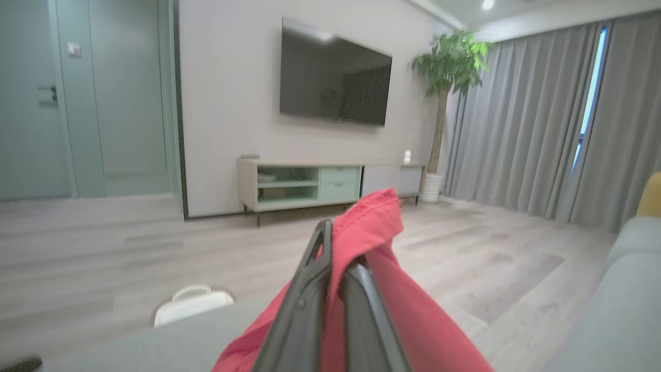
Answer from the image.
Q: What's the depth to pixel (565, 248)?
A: That's 1866 mm.
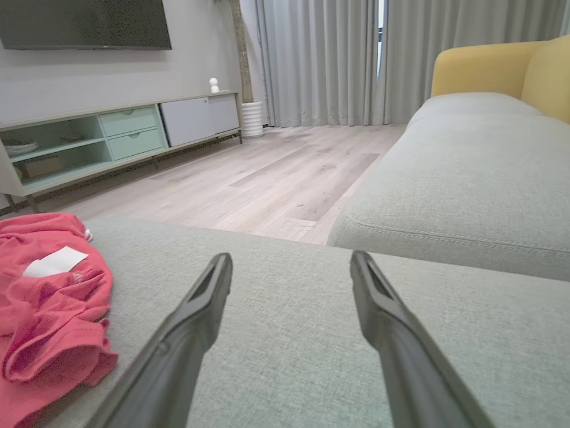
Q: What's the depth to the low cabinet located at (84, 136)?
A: That's 1907 mm.
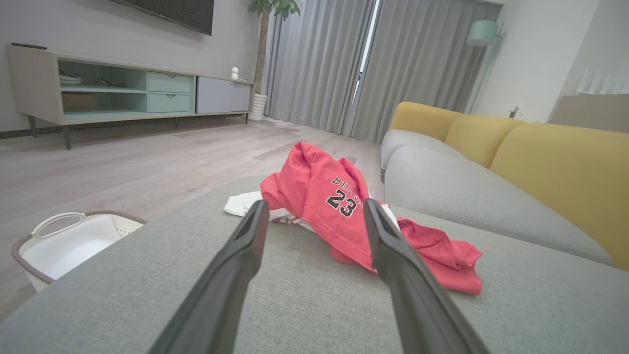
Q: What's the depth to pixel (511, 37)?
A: That's 2375 mm.
